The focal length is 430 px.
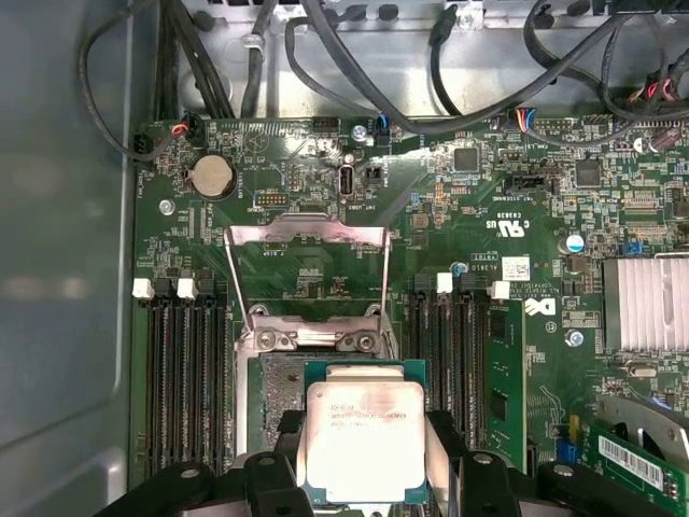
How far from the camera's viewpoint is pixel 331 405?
15.1 centimetres

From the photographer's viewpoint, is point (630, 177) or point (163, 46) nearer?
point (630, 177)

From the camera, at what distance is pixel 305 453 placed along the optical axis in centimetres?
14.7

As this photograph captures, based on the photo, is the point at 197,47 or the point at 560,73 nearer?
the point at 560,73

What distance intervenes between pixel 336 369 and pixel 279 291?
0.196 ft

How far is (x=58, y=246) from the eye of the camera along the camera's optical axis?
160mm

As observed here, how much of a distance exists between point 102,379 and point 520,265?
19.7 cm

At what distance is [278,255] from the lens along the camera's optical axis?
20.6 cm

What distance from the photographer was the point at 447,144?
20.7 centimetres

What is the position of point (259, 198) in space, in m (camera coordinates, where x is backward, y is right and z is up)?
(-0.208, -0.040, 0.031)

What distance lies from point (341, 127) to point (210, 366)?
131mm

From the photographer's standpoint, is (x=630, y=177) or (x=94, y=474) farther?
(x=630, y=177)

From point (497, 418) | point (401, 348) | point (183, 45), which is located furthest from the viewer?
point (183, 45)

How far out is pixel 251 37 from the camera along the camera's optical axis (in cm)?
22.4

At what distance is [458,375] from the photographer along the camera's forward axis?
196 millimetres

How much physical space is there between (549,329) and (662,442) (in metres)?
0.067

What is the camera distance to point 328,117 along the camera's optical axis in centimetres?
20.4

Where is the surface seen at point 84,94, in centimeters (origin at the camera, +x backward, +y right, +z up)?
(-17.1, -10.4, 6.8)

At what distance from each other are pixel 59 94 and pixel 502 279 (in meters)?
0.200

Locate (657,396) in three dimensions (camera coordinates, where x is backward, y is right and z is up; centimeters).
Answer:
(-19.5, 14.6, -6.2)

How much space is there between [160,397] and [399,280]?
127mm

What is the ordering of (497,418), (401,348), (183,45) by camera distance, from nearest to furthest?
1. (497,418)
2. (401,348)
3. (183,45)

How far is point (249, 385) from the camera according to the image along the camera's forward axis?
0.657ft
